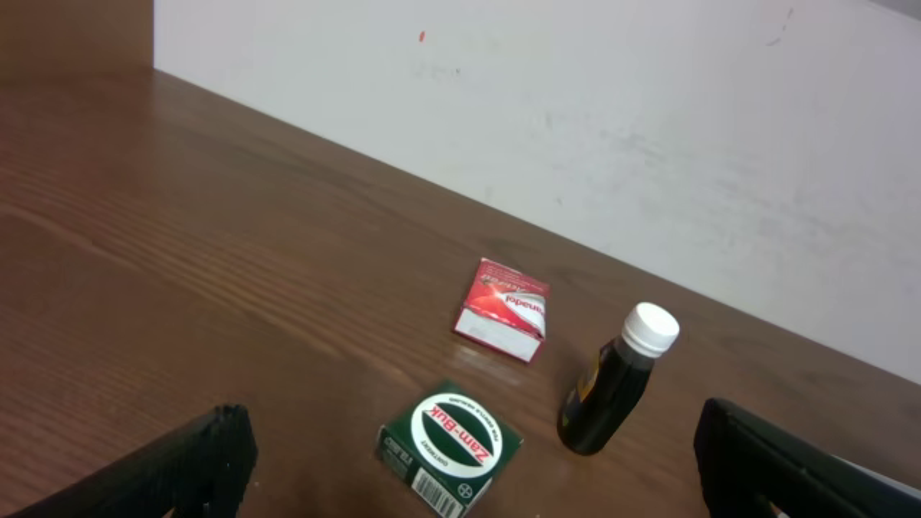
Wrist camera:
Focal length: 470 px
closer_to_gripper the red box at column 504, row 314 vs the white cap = The white cap.
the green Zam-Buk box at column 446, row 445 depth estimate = 26 centimetres.
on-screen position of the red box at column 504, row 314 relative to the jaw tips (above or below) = Above.
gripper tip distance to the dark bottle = 23 centimetres.
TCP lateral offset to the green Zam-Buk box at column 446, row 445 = 1 centimetre to the left.
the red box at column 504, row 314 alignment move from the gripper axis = Shift 3 centimetres right and 13 centimetres down.
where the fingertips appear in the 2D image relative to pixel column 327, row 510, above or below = Above.
